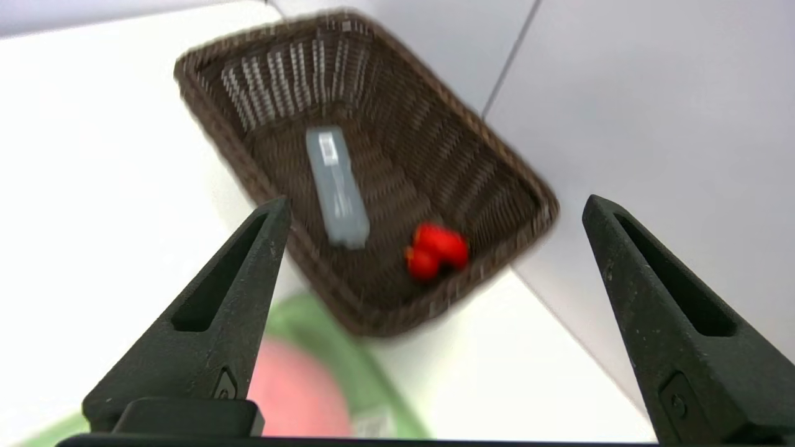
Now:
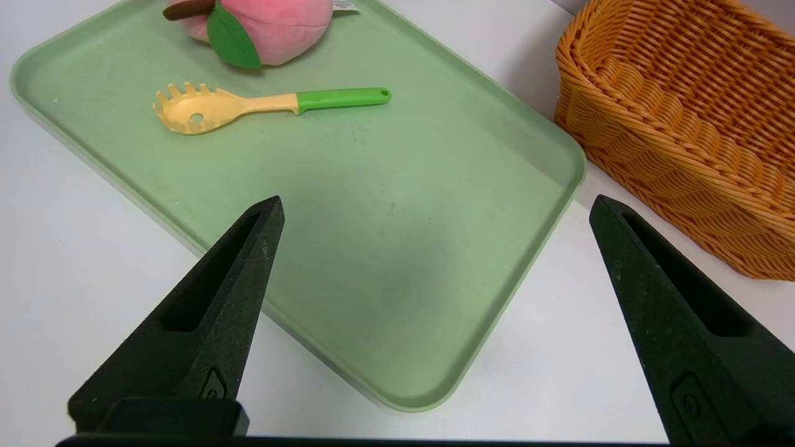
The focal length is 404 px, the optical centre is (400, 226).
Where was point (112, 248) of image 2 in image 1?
out of view
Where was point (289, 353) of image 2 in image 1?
out of view
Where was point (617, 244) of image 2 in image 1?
on the gripper
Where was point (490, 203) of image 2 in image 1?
out of view
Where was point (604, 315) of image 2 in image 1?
out of view
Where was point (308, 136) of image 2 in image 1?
out of view
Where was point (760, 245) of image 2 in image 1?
out of view
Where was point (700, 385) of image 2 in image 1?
on the gripper
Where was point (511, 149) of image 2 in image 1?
out of view
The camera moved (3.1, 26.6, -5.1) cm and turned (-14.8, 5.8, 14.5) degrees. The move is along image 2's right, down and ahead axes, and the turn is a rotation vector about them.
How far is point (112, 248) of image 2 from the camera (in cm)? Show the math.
Same point in image 1: out of view, so can't triangulate
Depth by eye ≈ 25.9 cm
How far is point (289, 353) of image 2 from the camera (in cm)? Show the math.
Same point in image 1: out of view, so can't triangulate
Depth by eye ≈ 25.4 cm
